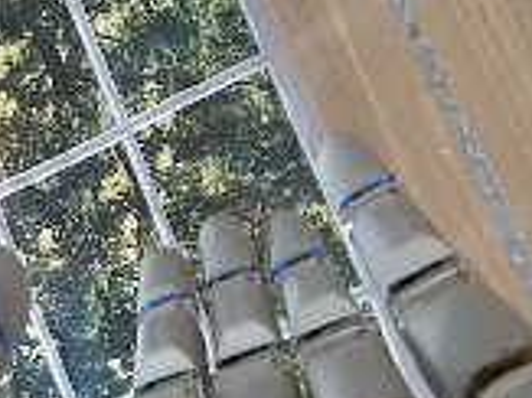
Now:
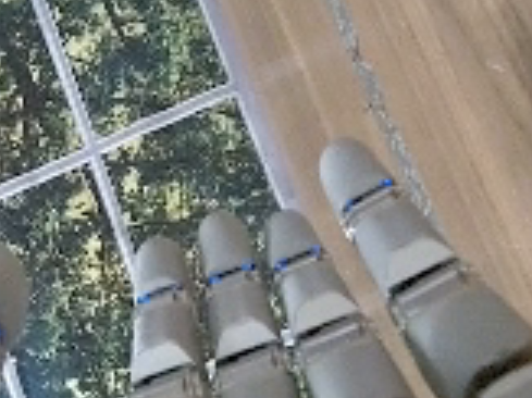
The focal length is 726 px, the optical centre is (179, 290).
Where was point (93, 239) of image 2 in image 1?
[128, 220]
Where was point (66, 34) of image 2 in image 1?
[93, 11]
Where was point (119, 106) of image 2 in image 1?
[150, 82]
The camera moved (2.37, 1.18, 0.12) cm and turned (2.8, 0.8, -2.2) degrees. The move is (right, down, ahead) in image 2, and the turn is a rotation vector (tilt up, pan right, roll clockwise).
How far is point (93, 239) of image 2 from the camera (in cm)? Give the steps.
Match in image 1: (128, 220)
Lens distortion: small, but non-square pixels can throw off triangulation
Depth ≈ 60.8 cm
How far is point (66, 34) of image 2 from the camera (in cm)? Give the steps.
Match in image 1: (93, 11)
Lens distortion: small, but non-square pixels can throw off triangulation
Depth ≈ 63.5 cm
